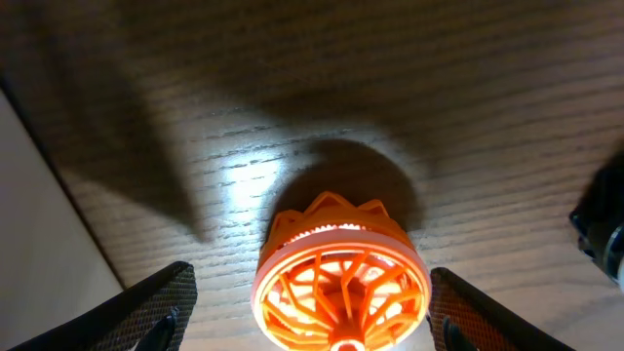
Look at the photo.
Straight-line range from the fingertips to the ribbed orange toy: 1.2 cm.
